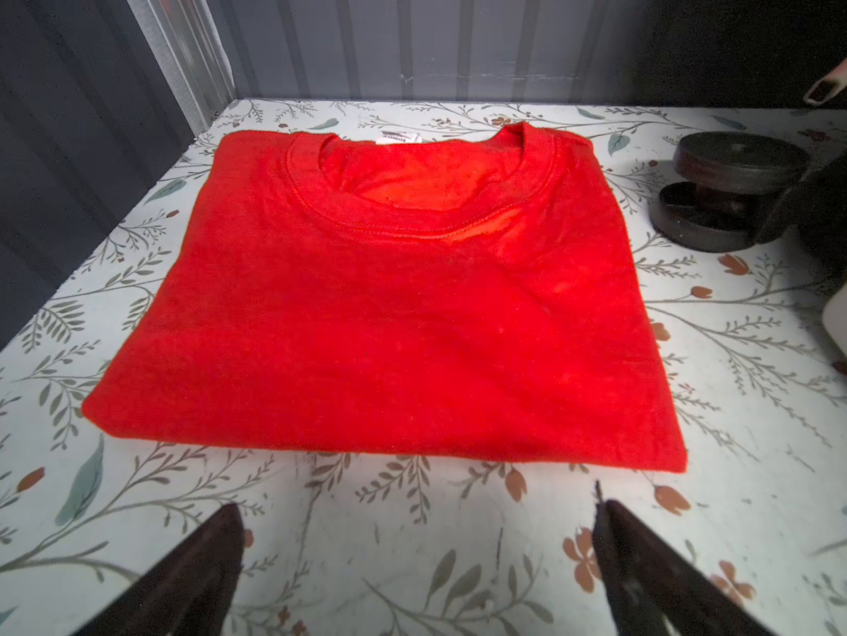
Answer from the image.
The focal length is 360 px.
- Seen from the camera, would moving rightward make the gripper's sideways miss of the luggage wheel at x=724, y=187 worse?
A. no B. yes
- A
- From the wrist camera's view, which side of the luggage wheel at x=724, y=187 faces toward the gripper: right or left?
A. left B. right
- A
